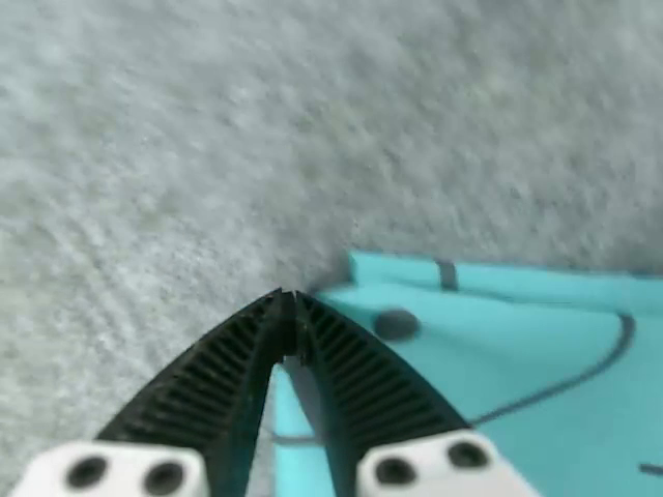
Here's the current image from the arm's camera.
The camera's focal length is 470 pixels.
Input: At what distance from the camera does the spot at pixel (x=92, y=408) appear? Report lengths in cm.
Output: Approx. 14cm
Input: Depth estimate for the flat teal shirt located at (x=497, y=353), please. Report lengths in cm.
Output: Approx. 13cm
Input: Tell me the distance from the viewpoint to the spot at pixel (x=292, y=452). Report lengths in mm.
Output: Approx. 137mm
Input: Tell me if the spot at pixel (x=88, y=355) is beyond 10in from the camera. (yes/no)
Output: No
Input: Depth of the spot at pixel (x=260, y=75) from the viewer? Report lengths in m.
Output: Approx. 0.12m
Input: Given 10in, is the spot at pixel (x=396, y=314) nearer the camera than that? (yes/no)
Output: Yes
